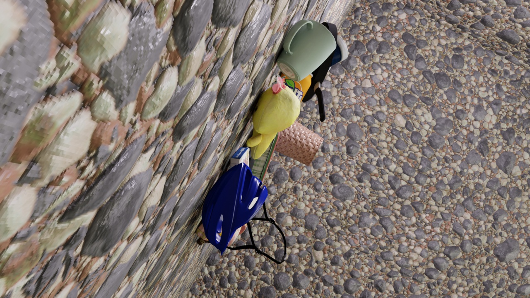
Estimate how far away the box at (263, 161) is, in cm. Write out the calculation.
Opposite edges: (278, 132), (260, 180)
True size across the line of sight ≈ 14.9 cm
Size in pixels = √((278 − 260)² + (180 − 132)²) = 51 px
Focal length ≈ 380 px
Depth = focal length × true size / size in pixels = 380 × 14.9 / 51 = 111.0 cm
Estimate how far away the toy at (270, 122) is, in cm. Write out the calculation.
Opposite edges: (293, 91), (246, 144)
True size across the line of sight ≈ 15.9 cm
Size in pixels = √((293 − 246)² + (144 − 91)²) = 71 px
Depth = focal length × true size / size in pixels = 380 × 15.9 / 71 = 85.1 cm
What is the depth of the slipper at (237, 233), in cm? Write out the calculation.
Opposite edges: (195, 231), (243, 231)
True size across the line of sight ≈ 14.1 cm
Size in pixels = 243 − 195 = 48 px
Depth = focal length × true size / size in pixels = 380 × 14.1 / 48 = 111.6 cm
